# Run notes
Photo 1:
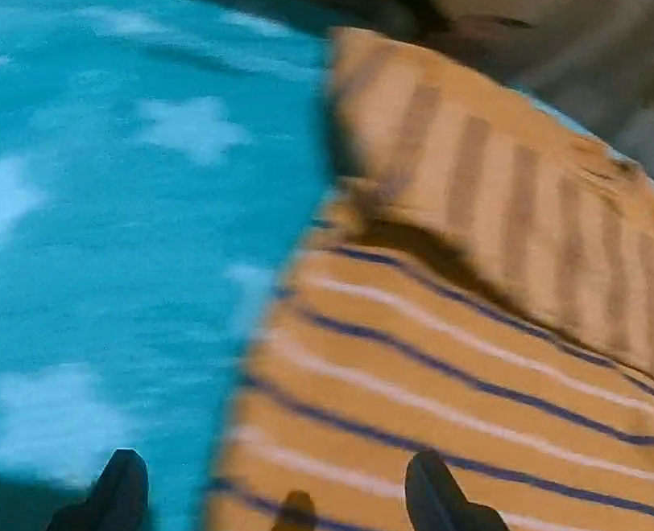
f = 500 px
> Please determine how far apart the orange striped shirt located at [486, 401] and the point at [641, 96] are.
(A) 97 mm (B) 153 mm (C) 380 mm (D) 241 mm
C
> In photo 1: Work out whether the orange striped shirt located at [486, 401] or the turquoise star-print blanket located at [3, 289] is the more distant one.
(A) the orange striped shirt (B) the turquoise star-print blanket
A
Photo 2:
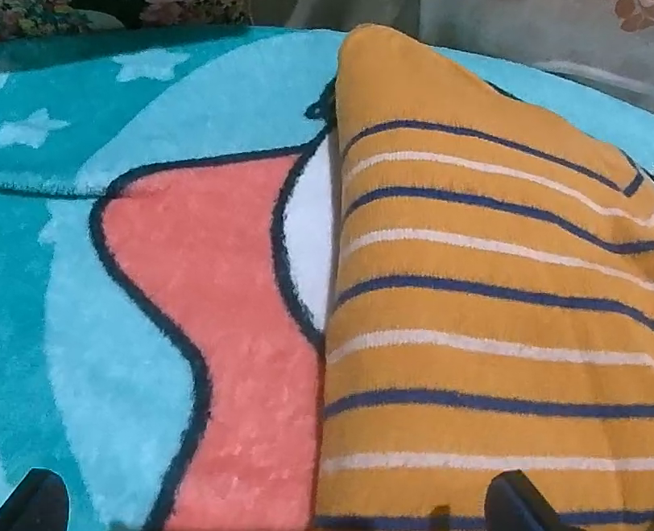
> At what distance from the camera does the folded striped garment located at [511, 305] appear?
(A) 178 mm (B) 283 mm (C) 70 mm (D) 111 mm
A
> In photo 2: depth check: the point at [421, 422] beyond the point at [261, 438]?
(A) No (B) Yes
A
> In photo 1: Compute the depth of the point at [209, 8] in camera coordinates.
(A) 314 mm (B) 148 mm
A
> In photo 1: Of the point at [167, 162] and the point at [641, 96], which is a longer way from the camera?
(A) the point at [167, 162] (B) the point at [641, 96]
B
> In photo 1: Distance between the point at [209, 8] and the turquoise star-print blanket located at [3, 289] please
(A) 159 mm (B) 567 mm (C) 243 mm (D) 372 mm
C
